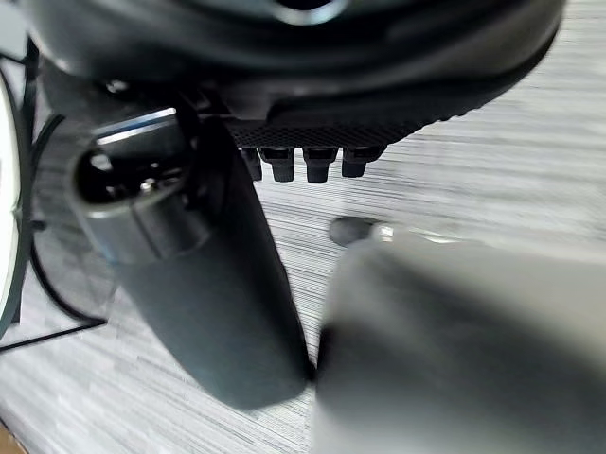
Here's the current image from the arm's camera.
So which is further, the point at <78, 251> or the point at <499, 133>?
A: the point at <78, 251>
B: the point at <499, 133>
A

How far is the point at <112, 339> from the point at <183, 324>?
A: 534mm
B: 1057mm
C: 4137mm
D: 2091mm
B

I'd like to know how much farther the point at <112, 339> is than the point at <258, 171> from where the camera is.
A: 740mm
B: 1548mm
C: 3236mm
A

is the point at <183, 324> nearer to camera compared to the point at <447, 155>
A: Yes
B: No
A

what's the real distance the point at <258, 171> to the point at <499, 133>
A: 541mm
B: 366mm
A

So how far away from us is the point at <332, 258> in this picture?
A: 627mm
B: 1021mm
A

